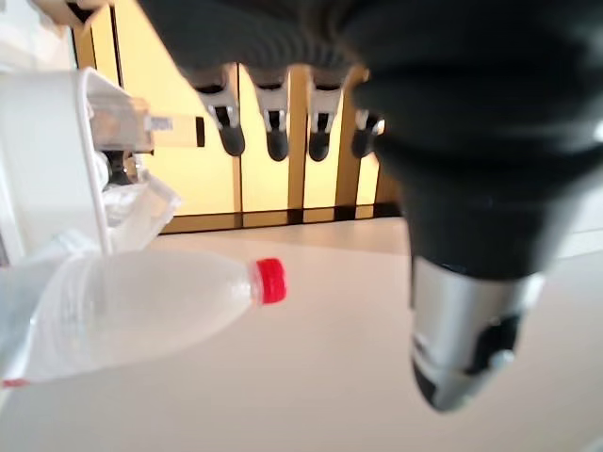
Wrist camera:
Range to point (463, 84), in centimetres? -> It's 4.9 centimetres away.
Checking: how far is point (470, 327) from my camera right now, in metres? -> Estimated at 0.071 metres.
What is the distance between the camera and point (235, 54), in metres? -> The camera is 0.084 metres from point (235, 54).
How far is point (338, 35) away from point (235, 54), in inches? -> approx 1.5 inches
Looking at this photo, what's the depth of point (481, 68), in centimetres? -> It's roughly 4.7 centimetres from the lens.
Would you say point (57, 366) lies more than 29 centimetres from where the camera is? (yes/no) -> No.
